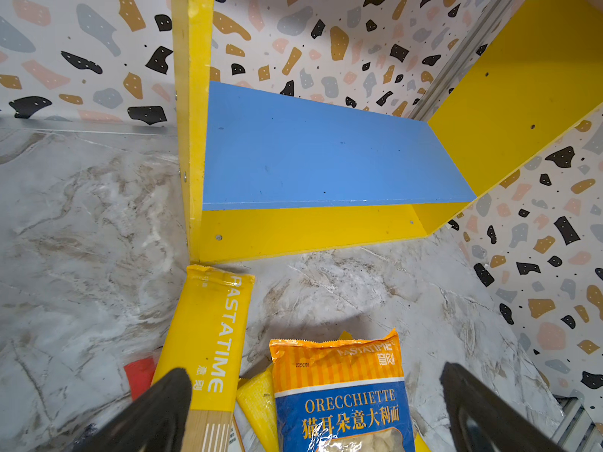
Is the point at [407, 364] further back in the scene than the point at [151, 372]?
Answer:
Yes
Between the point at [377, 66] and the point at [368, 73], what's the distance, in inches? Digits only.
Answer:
0.8
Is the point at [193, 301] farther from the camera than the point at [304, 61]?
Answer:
No
